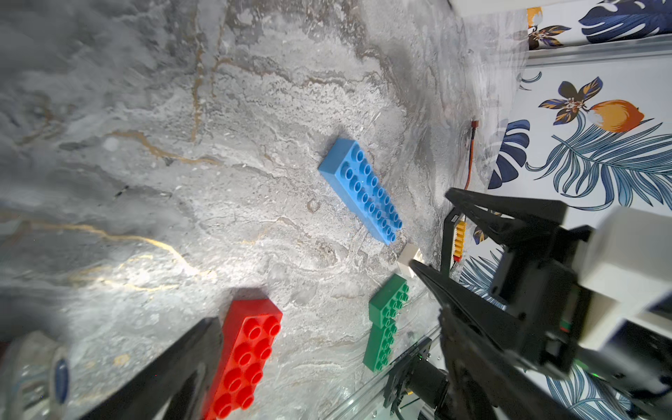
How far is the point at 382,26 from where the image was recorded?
19.6cm

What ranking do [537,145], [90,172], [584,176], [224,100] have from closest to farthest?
[90,172] → [224,100] → [584,176] → [537,145]

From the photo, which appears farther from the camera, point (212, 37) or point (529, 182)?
point (529, 182)

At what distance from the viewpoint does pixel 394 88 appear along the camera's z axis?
22.7 centimetres

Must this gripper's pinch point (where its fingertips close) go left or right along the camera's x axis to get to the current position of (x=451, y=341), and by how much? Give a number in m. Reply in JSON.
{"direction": "right", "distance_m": 0.046}

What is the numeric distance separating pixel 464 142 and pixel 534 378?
603 millimetres

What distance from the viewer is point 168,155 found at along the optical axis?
0.369ft

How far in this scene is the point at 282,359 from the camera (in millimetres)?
209

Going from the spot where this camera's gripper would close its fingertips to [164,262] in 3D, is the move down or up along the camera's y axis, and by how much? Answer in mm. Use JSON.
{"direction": "up", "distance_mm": 19}

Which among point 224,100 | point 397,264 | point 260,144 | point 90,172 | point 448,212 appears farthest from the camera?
point 448,212

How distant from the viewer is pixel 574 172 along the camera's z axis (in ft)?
1.934

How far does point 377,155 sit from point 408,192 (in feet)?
0.303

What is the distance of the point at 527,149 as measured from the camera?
65.7 cm

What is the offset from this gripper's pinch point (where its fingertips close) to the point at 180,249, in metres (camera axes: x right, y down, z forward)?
(-0.081, -0.025, 0.031)

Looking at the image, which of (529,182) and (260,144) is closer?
(260,144)

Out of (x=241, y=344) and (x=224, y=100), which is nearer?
(x=224, y=100)

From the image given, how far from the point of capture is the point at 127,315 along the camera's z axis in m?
0.116

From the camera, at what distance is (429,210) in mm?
372

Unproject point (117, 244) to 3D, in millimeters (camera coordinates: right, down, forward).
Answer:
(-97, 20, 107)

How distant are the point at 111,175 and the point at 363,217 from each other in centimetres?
17.3

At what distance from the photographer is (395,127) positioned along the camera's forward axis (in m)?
0.245

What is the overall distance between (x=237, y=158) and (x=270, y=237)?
57 millimetres

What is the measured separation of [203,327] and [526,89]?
0.914 meters

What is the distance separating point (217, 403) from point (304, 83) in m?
0.198

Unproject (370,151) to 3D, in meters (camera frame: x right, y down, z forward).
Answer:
(0.037, -0.043, 0.224)

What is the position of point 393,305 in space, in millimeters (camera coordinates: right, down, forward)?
(80, 126, 298)

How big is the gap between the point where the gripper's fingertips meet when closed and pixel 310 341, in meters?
0.160
